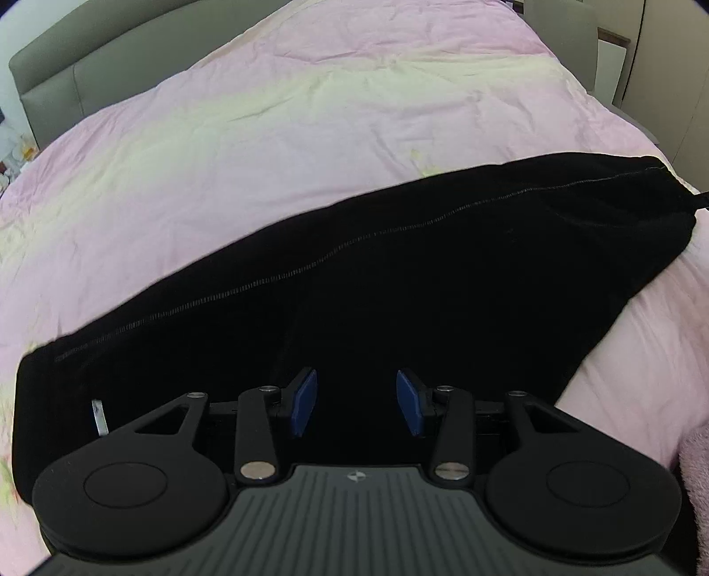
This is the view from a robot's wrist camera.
(1) Range to the spot at pixel 255,433, in inches?
Solution: The range from the camera to the spot at pixel 255,433 is 3.0 inches.
(2) Locate the pink quilt and estimate the distance from the camera (inches).
Solution: 248,146, 17.4 inches
(3) How far away does the spot at pixel 195,58 sit from the point where this was shot, in inches?
Solution: From the viewpoint of this photo, the spot at pixel 195,58 is 32.3 inches away.
